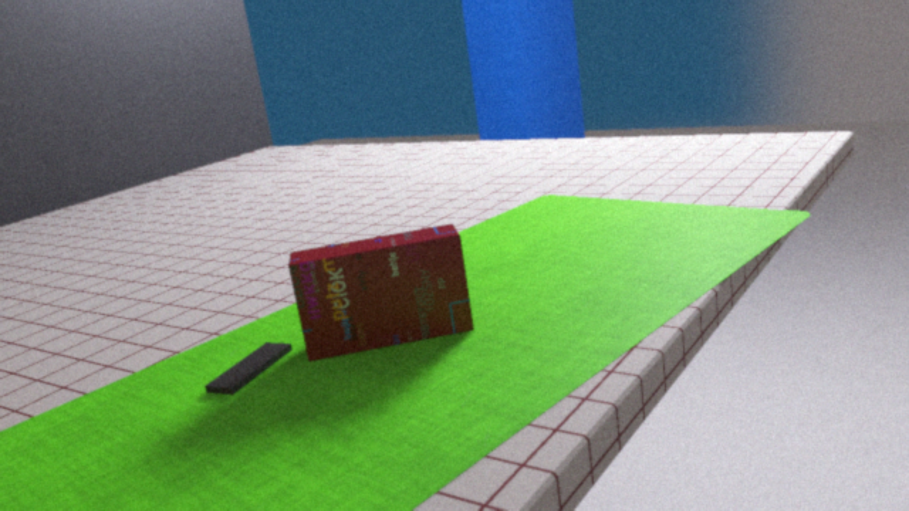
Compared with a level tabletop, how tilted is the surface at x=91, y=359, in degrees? roughly 0°
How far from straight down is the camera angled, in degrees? roughly 73°
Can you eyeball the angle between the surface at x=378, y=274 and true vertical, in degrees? roughly 0°
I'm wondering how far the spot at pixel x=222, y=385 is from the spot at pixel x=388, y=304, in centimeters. roughly 11 centimeters
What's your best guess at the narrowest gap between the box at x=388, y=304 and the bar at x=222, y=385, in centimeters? roughly 1 centimeter
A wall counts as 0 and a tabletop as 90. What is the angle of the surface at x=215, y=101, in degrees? roughly 0°
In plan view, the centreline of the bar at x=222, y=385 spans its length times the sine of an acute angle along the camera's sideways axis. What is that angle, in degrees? roughly 26°
